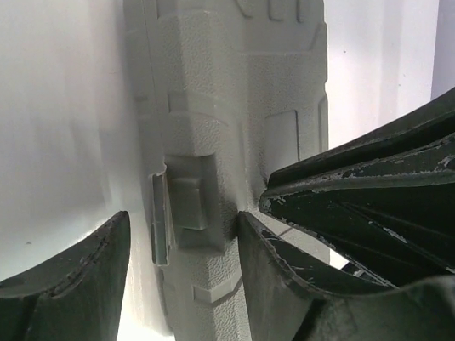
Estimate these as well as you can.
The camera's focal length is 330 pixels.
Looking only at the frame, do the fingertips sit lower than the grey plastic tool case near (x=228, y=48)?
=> Yes.
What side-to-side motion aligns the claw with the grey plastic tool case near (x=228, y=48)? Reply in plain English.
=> 0.019 m to the right or so.
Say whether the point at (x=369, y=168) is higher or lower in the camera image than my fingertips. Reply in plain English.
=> The point at (x=369, y=168) is higher in the camera image.
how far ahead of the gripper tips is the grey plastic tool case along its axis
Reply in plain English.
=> About 0.046 m along the axis.
